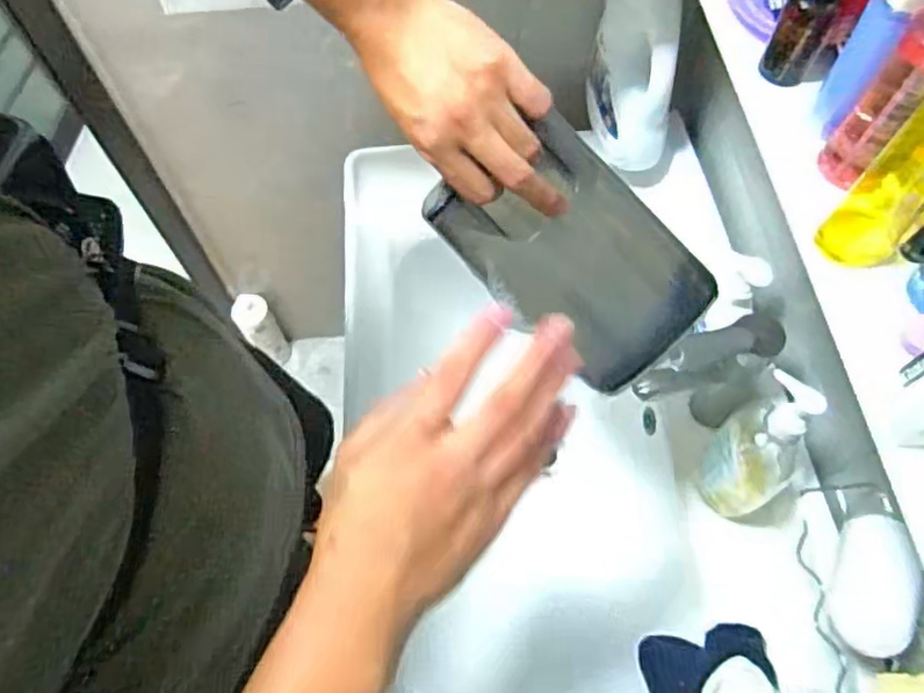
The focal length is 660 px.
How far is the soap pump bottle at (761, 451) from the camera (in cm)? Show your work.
Opposite edges: (800, 380), (719, 515)
Actual size: about 14.5 cm
Size in the image = sqrt((800 - 719)^2 + (515 - 380)^2) = 157 px
Distance = focal length * actual size / size in the image = 660 * 14.5 / 157 = 61.0 cm
